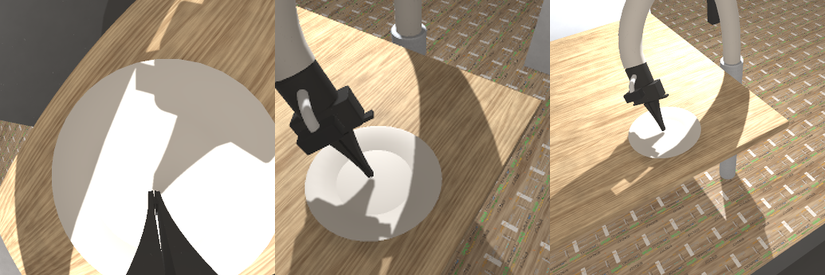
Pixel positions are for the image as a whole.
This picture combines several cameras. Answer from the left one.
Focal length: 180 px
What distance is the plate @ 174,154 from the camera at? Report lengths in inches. approximately 5.9 inches
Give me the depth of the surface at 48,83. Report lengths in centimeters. approximately 57.8 centimeters
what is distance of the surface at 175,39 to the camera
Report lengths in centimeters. approximately 15.9 centimeters
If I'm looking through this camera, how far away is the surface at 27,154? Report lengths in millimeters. approximately 234 millimeters
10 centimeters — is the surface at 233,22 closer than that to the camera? no
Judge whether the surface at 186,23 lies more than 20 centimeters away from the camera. no
